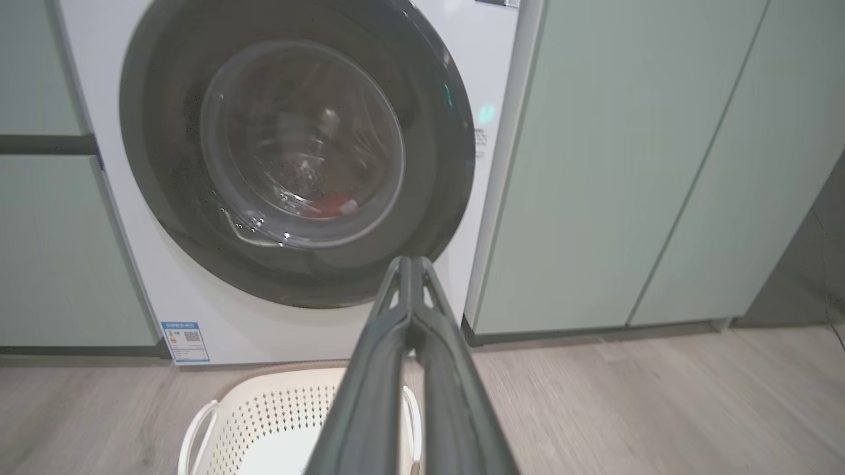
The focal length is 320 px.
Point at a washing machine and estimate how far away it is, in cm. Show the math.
Position in the image: (294, 116)
Opposite edges: (107, 182), (487, 182)
Size in the image = 487 - 107 = 380 px
Real size: about 59.2 cm
Depth = focal length * real size / size in the image = 320 * 59.2 / 380 = 49.9 cm
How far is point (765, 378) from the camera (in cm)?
79.1
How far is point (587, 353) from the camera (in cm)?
82.9
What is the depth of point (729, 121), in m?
0.591
